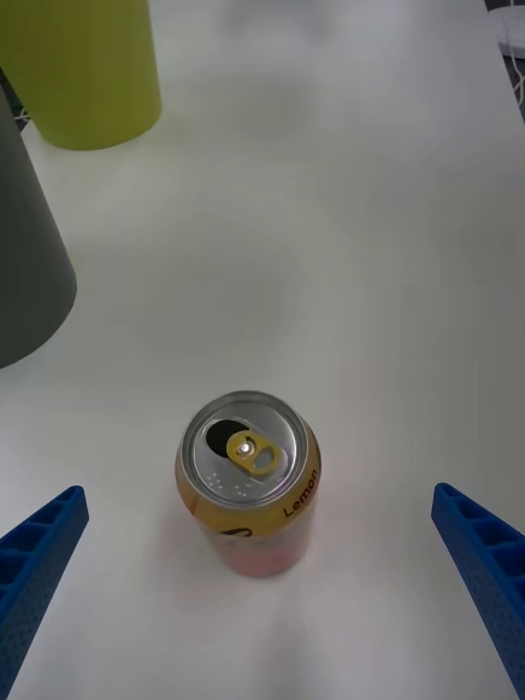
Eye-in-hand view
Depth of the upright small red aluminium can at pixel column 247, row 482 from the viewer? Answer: approximately 19.2 centimeters
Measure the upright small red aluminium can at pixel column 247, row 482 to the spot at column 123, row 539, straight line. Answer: approximately 15.5 centimeters
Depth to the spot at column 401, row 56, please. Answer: approximately 66.8 centimeters
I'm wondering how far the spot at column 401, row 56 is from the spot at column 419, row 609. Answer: approximately 69.6 centimeters
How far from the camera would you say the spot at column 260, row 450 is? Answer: approximately 19.7 centimeters
